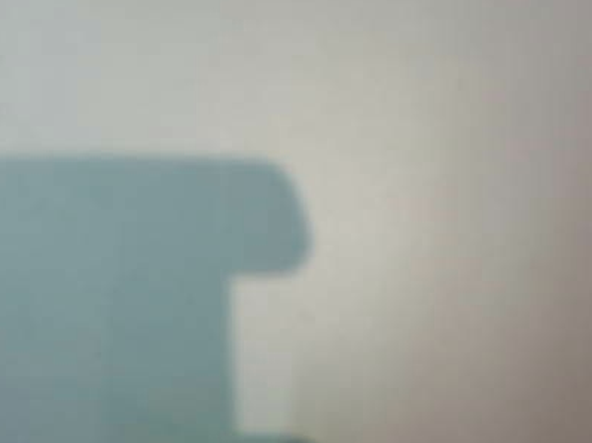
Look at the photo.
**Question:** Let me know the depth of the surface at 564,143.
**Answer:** Roughly 14.1cm

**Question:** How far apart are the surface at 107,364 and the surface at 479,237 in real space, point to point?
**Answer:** Roughly 8.1cm

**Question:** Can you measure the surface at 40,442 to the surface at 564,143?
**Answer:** Roughly 12.3cm

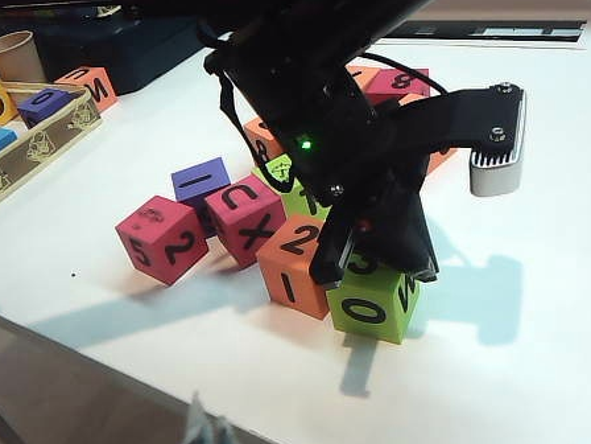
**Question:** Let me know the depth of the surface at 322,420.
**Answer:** Roughly 38.5cm

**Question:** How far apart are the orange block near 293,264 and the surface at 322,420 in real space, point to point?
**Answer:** Roughly 10.5cm

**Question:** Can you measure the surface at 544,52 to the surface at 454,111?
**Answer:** Roughly 43.2cm

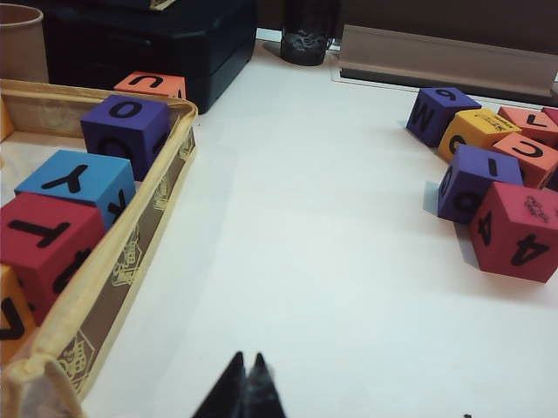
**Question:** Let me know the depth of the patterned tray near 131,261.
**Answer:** Roughly 24.8cm

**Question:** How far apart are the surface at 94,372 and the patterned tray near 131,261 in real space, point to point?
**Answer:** Roughly 6.7cm

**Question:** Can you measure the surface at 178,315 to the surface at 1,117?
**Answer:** Roughly 26.5cm

